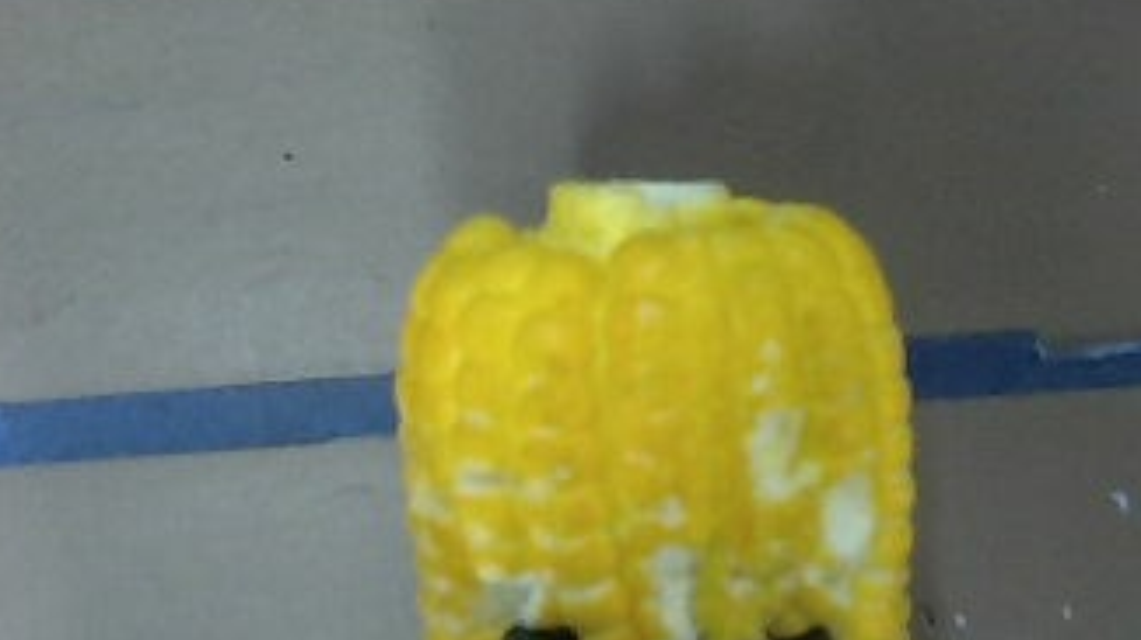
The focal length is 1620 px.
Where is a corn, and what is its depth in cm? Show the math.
Location: (649, 386)
Endpoints: (421, 582), (904, 582)
Apparent size = 904 - 421 = 483 px
Actual size ≈ 4.7 cm
Distance = focal length * actual size / apparent size = 1620 * 4.7 / 483 = 15.8 cm
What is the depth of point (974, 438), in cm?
25.5
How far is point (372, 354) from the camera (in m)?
0.258
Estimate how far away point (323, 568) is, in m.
0.261
